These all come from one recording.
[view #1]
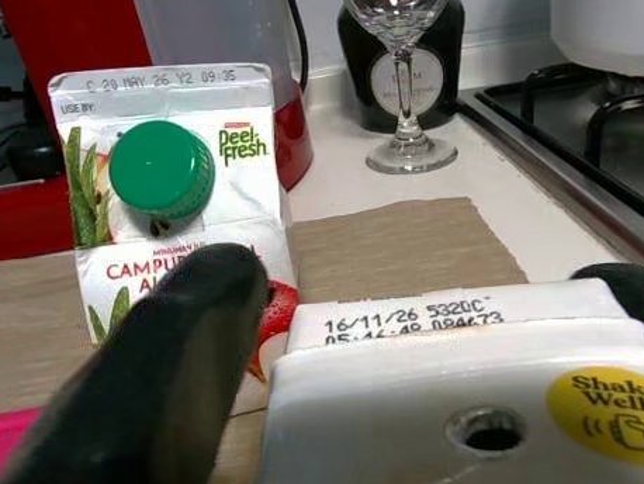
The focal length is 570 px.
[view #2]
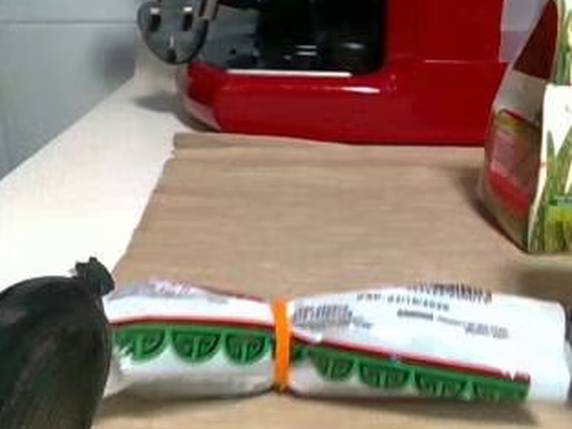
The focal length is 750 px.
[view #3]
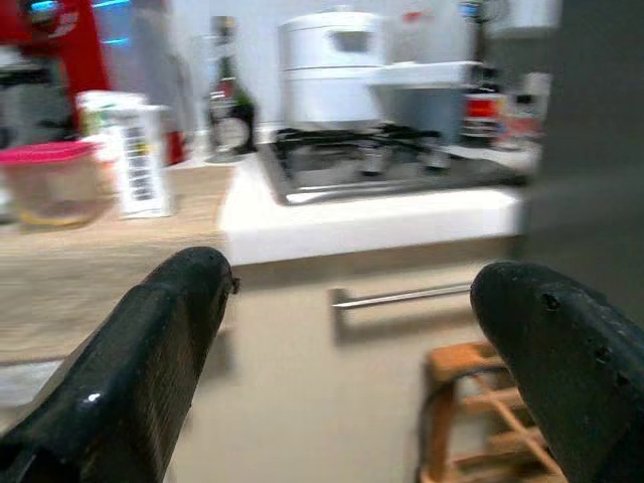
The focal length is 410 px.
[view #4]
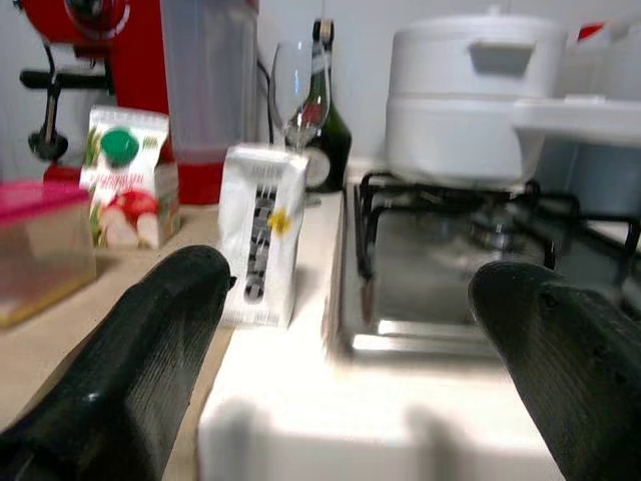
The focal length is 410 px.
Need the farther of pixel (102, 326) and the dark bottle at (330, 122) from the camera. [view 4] dark bottle at (330, 122)
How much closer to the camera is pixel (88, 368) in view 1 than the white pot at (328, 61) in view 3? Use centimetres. 53.4
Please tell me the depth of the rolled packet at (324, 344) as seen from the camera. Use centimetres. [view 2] 17.9
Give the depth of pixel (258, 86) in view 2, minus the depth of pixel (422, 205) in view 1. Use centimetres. 11.8
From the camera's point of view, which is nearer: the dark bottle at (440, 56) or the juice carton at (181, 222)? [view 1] juice carton
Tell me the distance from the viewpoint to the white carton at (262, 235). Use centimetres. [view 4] 21.0
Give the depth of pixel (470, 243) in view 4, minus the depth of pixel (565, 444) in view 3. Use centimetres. 25.8
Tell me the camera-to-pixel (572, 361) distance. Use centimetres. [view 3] 6.8
